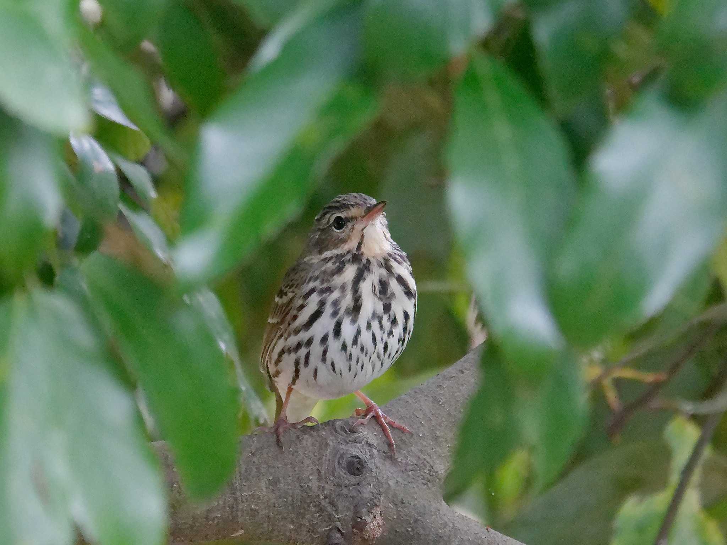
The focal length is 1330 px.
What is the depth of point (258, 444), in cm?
46.0
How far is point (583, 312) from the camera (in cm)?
27.0
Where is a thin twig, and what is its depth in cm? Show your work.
Position in the image: (658, 386)
Edges: (608, 433), (717, 324)
Apparent span = √((717 − 608)² + (433 − 324)²) = 154 px
Real span ≈ 6.2 cm
Distance = focal length × real span / apparent span = 1330 × 6.2 / 154 = 53.5 cm
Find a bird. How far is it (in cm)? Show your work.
Position in the image: (339, 314)
Edges: (280, 443), (371, 199)
Apparent span = √((371 − 280)² + (443 − 199)²) = 260 px
Real span ≈ 10.7 cm
Distance = focal length × real span / apparent span = 1330 × 10.7 / 260 = 54.7 cm
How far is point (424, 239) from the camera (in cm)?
57.5
